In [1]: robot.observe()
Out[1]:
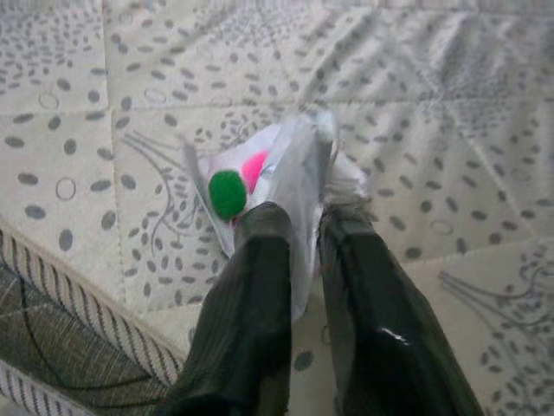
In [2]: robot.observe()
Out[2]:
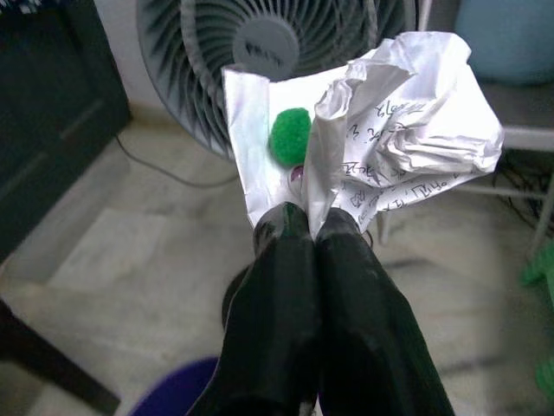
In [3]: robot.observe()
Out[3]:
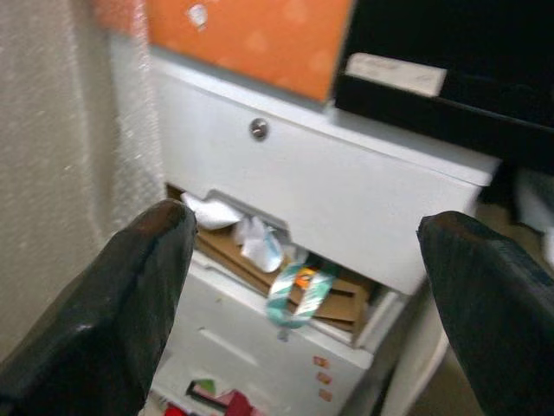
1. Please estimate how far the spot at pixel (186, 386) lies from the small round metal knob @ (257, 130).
64.3 centimetres
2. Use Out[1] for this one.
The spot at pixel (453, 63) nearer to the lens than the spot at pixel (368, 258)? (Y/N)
N
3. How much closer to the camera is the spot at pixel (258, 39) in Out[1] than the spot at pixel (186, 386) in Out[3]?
54.9 centimetres
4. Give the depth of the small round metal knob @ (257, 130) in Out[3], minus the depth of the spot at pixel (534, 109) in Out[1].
14.1 centimetres
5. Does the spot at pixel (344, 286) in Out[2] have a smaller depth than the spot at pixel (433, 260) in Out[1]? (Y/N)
Y
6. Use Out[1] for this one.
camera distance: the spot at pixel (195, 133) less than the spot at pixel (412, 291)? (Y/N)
N
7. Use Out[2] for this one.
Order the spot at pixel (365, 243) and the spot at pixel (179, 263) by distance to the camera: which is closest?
the spot at pixel (365, 243)
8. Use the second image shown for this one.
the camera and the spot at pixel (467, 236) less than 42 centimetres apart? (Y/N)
N
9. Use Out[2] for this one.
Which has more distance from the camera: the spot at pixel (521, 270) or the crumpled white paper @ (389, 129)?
the spot at pixel (521, 270)
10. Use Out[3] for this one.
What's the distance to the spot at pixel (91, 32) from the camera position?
33.3 centimetres
